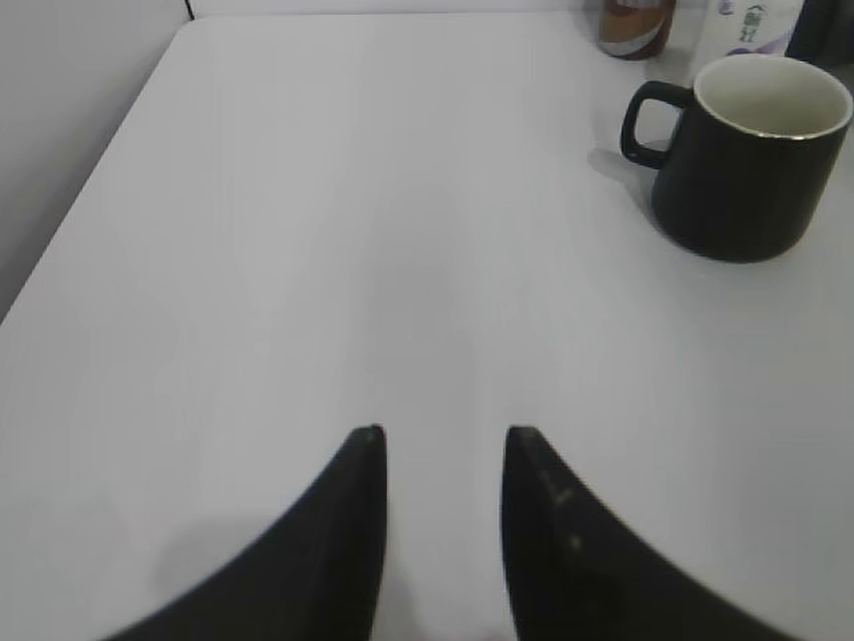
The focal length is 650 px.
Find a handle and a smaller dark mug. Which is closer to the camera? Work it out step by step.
Handle: at (671, 94), depth ≈ 37.8 cm
Smaller dark mug: at (745, 167), depth ≈ 34.1 cm
Depths: 34.1 < 37.8
Closer to the camera: smaller dark mug
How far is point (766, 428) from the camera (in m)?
0.313
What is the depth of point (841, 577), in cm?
26.6
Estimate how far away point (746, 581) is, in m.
0.267
